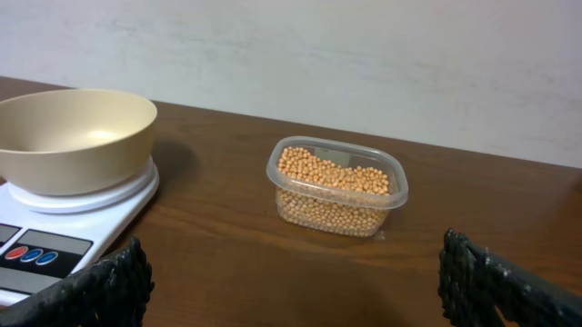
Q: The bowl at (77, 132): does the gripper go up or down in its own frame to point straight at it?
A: The gripper should go down.
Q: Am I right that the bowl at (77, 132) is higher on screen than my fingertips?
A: Yes.
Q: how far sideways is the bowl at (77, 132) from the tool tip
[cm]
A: Just about 26.9 centimetres left.
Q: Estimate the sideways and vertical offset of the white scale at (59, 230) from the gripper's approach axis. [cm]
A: You'd move 21.9 centimetres left and 10.3 centimetres down.
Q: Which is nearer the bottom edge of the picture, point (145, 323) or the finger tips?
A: Point (145, 323) is nearer the bottom of the picture than the finger tips.
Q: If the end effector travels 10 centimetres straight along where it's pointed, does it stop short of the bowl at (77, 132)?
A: yes
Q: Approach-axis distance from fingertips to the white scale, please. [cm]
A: Approx. 15.3 centimetres.
